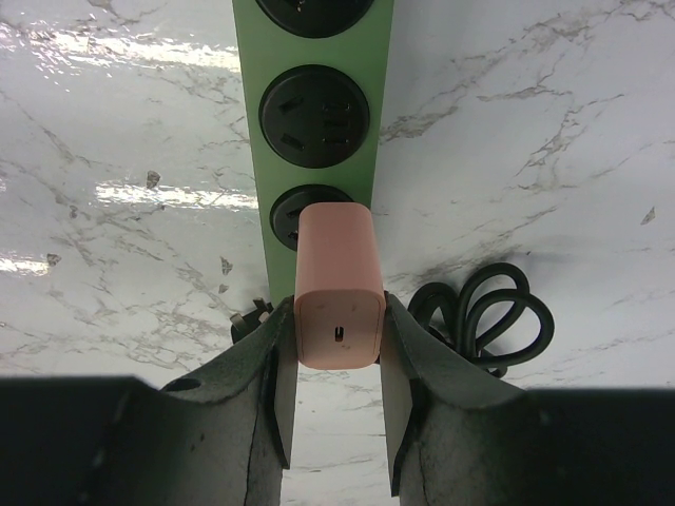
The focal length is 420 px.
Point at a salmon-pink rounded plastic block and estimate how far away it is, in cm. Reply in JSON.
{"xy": [341, 303], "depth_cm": 12.3}
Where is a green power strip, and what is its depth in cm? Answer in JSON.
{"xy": [357, 52], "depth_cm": 12.2}
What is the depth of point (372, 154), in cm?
14.7
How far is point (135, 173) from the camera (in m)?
0.184
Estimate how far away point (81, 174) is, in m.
0.183
